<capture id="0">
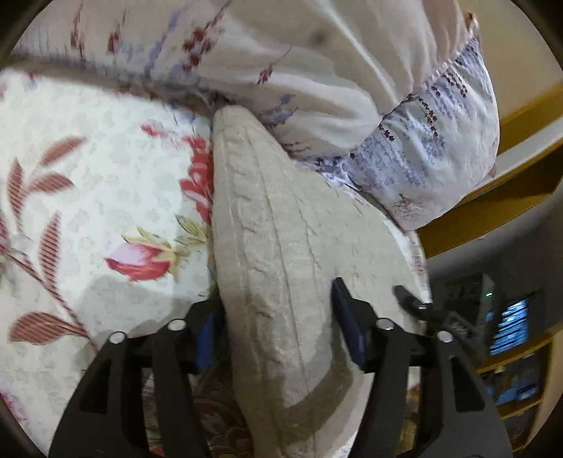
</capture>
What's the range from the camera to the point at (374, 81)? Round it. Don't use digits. Seventeen centimetres.
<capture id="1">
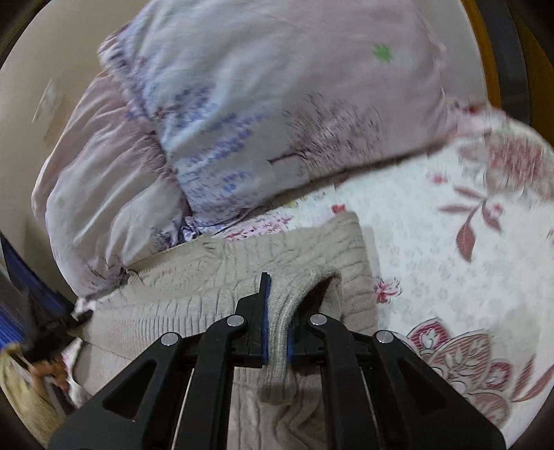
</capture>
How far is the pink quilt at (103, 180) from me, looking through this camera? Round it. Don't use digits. Twenty-four centimetres.
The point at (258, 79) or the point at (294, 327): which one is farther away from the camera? The point at (258, 79).
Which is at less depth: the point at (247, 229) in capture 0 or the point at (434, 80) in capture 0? The point at (247, 229) in capture 0.
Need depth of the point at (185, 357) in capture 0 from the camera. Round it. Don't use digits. Six centimetres.
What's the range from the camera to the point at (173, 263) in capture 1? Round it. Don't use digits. Twenty-eight centimetres.
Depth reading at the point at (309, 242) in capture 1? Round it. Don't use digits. Eighteen centimetres.
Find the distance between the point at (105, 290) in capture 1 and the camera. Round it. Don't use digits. Thirty-six centimetres.
